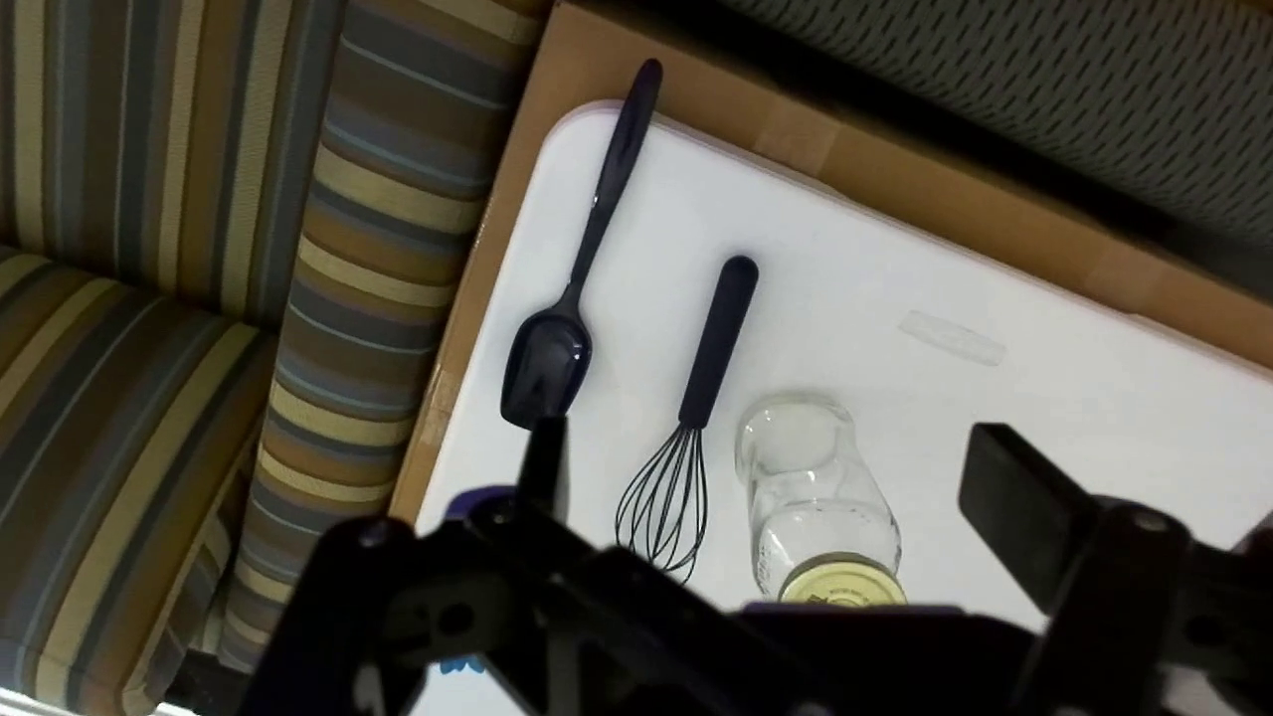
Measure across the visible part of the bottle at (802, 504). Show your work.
Actual size ≈ 8.4 cm
Edge pixels: (748, 512), (881, 493)
Apparent size = √((881 - 748)² + (512 - 493)²) = 134 px
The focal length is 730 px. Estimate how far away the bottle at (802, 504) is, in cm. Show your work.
Distance = focal length · actual size / apparent size = 730 · 8.4 / 134 = 45.8 cm
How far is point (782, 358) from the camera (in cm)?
51.5
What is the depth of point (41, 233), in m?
0.784
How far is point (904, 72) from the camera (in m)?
0.499
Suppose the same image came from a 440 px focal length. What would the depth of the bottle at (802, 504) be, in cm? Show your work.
Distance = focal length · actual size / apparent size = 440 · 8.4 / 134 = 27.6 cm
